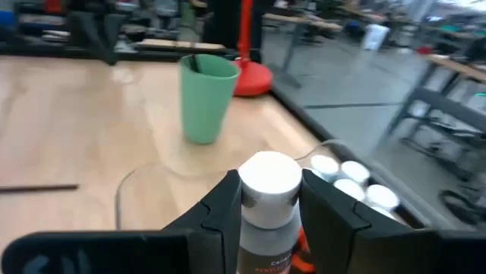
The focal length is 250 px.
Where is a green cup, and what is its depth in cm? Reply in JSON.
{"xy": [208, 86], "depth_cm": 33.7}
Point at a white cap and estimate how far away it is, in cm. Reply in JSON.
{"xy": [270, 171], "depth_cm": 10.0}
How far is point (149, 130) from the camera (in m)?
0.432
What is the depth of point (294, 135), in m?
0.515
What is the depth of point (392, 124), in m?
2.755
